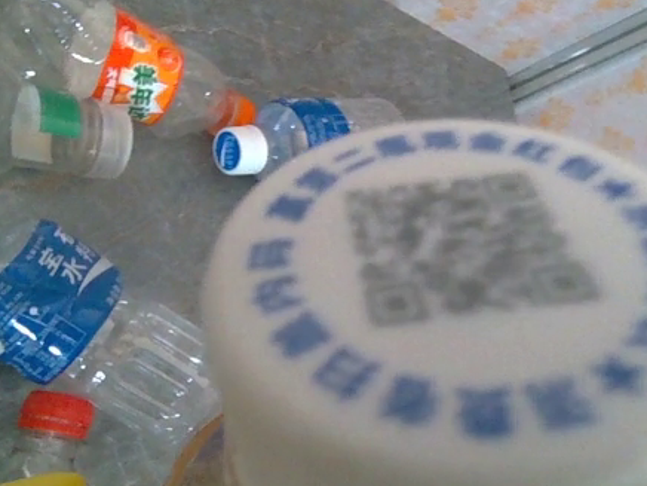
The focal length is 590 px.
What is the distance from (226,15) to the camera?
0.450 meters

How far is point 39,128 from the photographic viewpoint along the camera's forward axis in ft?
0.914

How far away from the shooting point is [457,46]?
70.5 cm

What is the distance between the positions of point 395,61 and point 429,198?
570 mm

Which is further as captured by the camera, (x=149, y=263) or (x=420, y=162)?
(x=149, y=263)

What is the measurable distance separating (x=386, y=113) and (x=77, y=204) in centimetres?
24.9

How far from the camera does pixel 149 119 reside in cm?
34.1

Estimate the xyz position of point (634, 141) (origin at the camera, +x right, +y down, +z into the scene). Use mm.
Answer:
(382, -124, 706)

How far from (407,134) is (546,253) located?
0.96 inches

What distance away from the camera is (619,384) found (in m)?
0.045

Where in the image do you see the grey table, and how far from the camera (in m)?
(232,15), 0.454 m

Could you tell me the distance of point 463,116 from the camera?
67.0 centimetres

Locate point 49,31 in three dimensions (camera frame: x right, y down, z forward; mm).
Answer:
(-134, -103, 294)

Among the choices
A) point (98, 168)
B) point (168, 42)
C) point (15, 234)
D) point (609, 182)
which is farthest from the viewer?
point (168, 42)

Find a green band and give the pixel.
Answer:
(57, 130)

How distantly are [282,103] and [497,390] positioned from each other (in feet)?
1.208

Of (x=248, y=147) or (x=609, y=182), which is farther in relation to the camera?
(x=248, y=147)

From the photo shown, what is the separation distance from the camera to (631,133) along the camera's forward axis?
708 millimetres

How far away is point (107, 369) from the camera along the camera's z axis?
26.1cm
